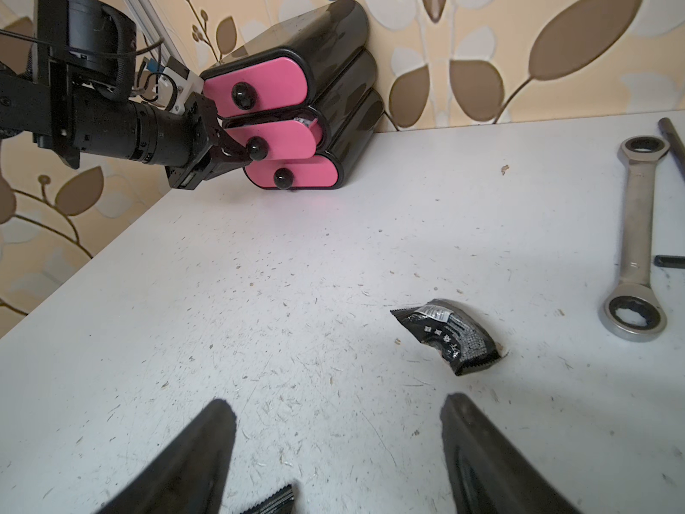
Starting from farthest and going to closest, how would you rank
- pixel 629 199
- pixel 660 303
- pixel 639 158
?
pixel 639 158
pixel 629 199
pixel 660 303

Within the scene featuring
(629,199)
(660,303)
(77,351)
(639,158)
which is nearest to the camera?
(660,303)

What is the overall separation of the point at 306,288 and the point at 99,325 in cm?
32.4

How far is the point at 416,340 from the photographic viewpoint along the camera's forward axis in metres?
0.258

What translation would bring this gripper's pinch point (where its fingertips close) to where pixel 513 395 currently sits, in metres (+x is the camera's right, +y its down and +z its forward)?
(0.124, 0.043, 0.115)

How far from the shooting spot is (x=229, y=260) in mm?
414

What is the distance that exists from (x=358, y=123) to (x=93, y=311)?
495 mm

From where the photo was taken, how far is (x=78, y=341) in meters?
0.398

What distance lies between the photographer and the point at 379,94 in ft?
1.607

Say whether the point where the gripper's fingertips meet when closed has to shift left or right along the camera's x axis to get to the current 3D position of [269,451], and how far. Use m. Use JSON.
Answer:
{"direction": "left", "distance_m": 0.056}

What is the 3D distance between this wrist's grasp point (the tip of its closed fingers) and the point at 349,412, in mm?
154

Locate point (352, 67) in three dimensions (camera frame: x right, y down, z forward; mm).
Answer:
(15, -259, 419)

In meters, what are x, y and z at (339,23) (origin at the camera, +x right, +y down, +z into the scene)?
(-0.005, -0.293, 0.382)

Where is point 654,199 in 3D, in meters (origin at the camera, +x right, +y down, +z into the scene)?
(0.289, -0.050, 0.276)

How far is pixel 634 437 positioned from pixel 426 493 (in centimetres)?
12.8

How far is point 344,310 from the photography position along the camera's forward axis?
299mm

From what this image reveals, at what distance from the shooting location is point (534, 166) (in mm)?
354

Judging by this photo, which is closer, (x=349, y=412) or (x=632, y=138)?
(x=349, y=412)

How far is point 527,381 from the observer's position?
0.701ft

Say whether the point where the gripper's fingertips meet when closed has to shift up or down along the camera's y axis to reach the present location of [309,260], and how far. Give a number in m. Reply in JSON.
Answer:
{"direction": "up", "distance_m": 0.045}

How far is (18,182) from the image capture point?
0.495 meters

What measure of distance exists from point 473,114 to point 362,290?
332mm

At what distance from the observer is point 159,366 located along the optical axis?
1.064ft

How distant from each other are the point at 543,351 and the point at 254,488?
0.785 feet

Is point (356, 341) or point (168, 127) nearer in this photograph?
point (356, 341)

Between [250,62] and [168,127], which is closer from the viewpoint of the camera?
[168,127]

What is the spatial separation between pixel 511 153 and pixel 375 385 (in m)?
0.328
